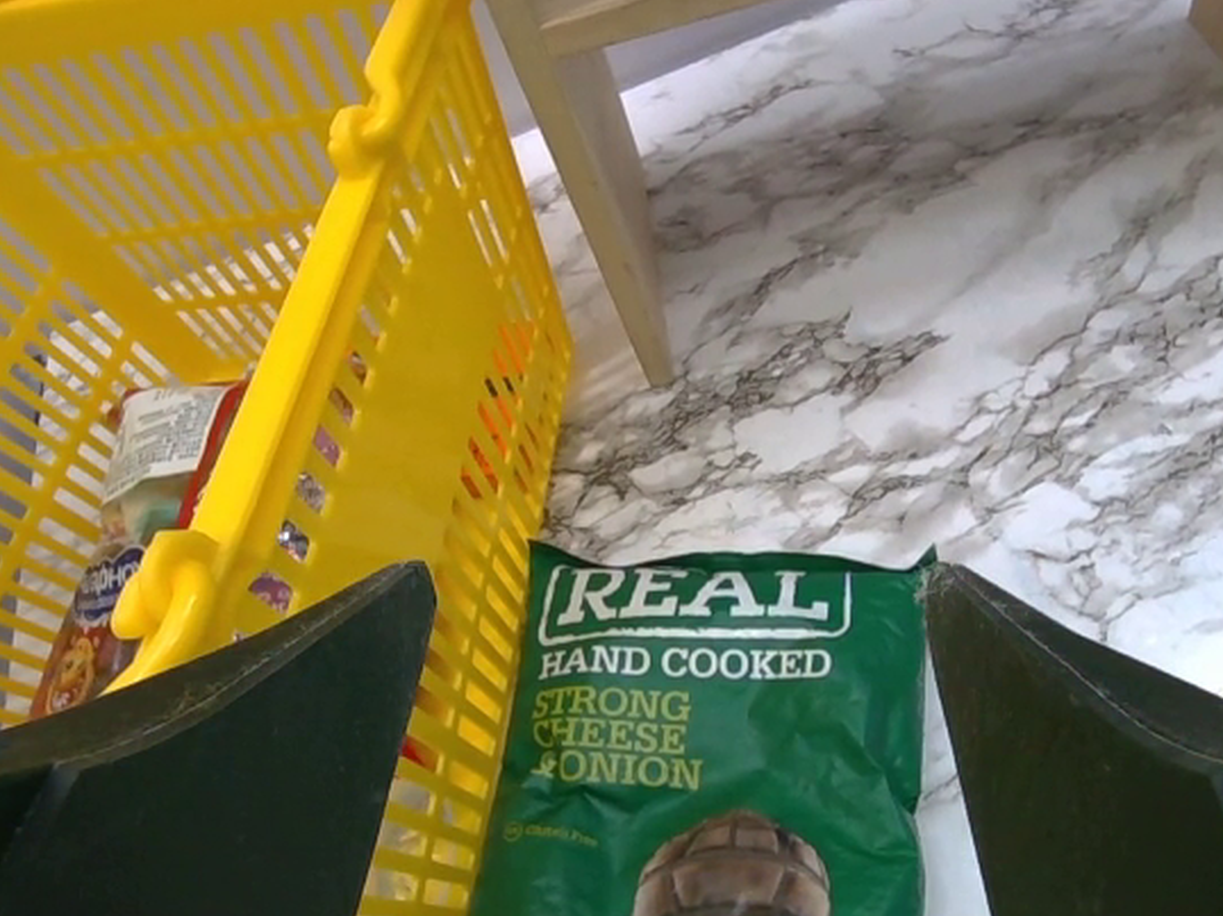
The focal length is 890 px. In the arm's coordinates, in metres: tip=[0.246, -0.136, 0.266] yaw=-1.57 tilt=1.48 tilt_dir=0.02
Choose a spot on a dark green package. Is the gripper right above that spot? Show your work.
Dark green package: at (703, 844)
Going straight down, the gripper lands at: (809, 849)
Gap right in the image ≈ -0.039 m
Gap up in the image ≈ 0.003 m
Image right, in the arm's axes = (cos(yaw), sin(yaw)) = (cos(-1.57), sin(-1.57)) = (0.001, -1.000)
Image up, in the arm's axes = (-sin(yaw), cos(yaw)) = (1.000, 0.001)
Move = gap right × image right + gap up × image up = -0.039 × (0.001, -1.000) + 0.003 × (1.000, 0.001) = (0.003, 0.039) m
New position = tip + move = (0.246, -0.136) + (0.003, 0.039) = (0.249, -0.097) m
Length of the move = √(0.003² + 0.039²) = 0.039 m
Lined up (within 0.02 m)? 0.039 ≥ 0.02, so no
